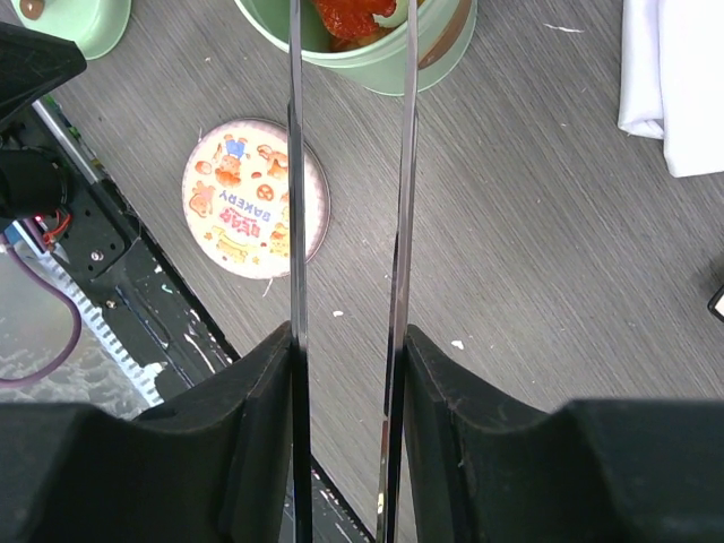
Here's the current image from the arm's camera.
To drag the white cloth at pixel <672, 53> toward the middle of the image, which side of it do you hold, right or left?
A) left
B) right
A
To push the white cloth at pixel <672, 53> out of the shot without it ever being centred, should the camera turn right or left?
A) left
B) right
A
